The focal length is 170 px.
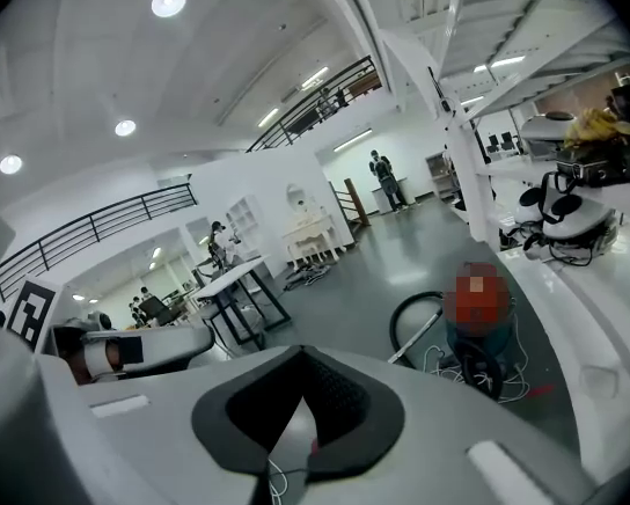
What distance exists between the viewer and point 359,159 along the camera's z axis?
4.858 m

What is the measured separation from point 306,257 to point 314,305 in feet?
5.556

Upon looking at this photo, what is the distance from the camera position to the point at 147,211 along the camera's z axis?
11.611ft

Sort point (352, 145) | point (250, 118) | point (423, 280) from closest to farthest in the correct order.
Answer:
point (423, 280), point (352, 145), point (250, 118)

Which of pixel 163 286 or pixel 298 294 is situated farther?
pixel 163 286

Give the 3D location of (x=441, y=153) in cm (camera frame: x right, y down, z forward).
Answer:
(343.9, -266.5, 383.2)

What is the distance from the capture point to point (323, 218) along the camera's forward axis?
291.4cm

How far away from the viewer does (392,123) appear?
4.105 meters

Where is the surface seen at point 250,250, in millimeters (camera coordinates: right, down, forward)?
(-1495, -43, 3904)

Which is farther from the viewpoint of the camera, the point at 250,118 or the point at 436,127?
the point at 250,118

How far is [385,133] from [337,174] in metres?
1.852

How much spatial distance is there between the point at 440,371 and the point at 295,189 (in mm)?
3262

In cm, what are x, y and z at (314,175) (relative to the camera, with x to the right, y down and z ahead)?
(-0.1, -138.2, 299.4)

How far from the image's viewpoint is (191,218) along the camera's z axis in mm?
4345

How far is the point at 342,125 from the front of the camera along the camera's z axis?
3788mm

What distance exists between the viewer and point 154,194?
3.722 metres

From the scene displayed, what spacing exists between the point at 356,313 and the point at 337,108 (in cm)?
473.1

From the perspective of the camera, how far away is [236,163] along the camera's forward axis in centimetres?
344.8

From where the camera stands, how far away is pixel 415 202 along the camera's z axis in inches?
176.23

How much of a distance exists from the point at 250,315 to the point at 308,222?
186.6cm

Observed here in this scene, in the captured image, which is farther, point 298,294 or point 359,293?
point 298,294

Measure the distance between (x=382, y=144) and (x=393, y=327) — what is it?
16.775 ft

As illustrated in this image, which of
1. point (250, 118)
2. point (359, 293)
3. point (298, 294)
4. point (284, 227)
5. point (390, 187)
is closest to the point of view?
point (359, 293)
